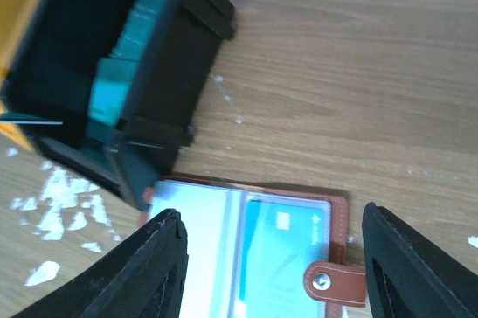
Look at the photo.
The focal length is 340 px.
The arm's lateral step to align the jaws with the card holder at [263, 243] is 0.7 centimeters to the left.
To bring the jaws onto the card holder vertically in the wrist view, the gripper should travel 10.7 centimeters down.
